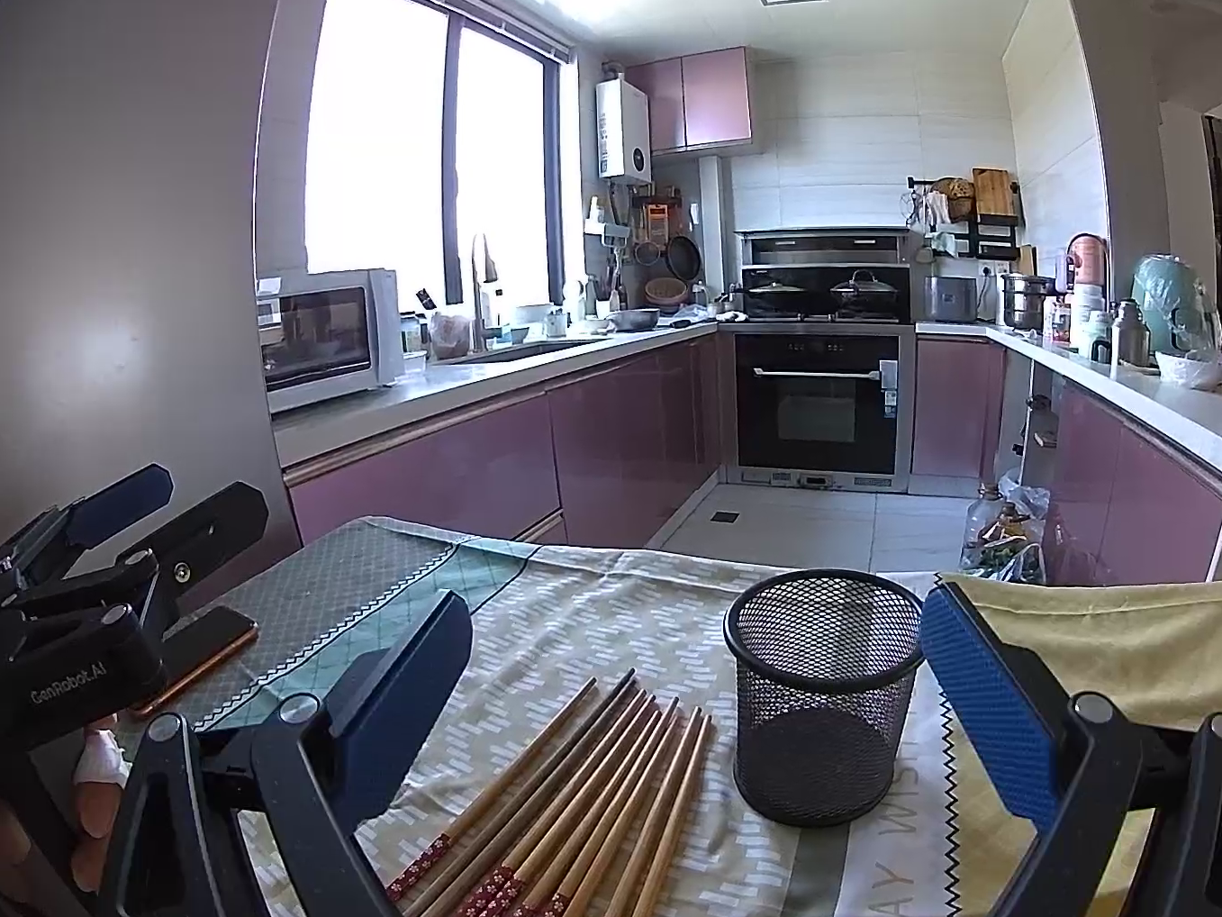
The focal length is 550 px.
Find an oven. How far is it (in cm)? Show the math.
Location: (816, 404)
Endpoints: (735, 405), (912, 405)
Apparent size = 912 - 735 = 177 px
Real size ≈ 82.9 cm
Depth = focal length · real size / apparent size = 550 · 82.9 / 177 = 257.6 cm
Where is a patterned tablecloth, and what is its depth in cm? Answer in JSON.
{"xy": [618, 629], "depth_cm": 38.2}
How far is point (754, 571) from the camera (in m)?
0.440
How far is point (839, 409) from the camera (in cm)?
247.5
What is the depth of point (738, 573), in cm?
43.9
